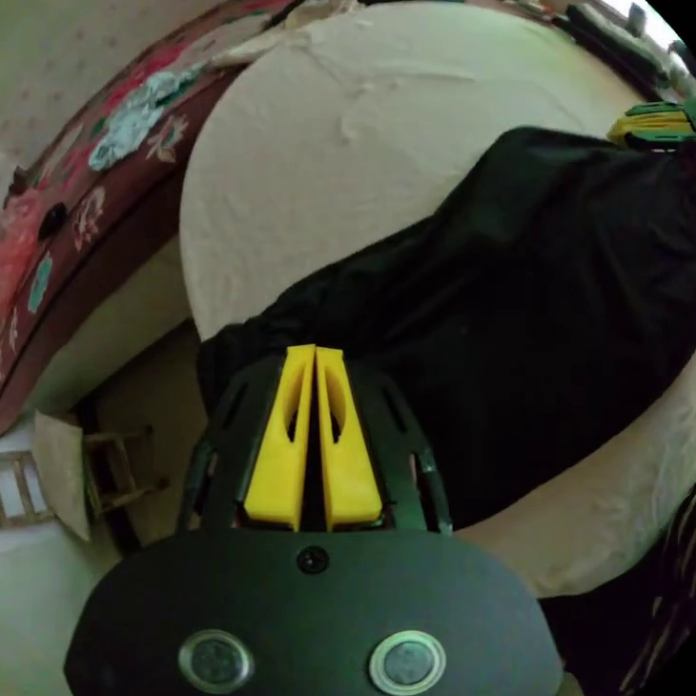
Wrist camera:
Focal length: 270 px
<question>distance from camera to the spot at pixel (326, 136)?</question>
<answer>26.8 centimeters from the camera.</answer>
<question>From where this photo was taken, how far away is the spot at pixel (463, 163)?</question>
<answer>I'd say 24.1 centimeters.</answer>
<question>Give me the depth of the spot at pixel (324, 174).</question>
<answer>26.0 centimeters from the camera.</answer>
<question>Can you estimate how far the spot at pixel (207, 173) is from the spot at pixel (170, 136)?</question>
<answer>Best guess: 34.3 centimeters.</answer>
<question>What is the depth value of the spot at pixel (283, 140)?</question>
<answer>About 27.7 centimeters.</answer>
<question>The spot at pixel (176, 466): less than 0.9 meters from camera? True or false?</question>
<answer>False</answer>
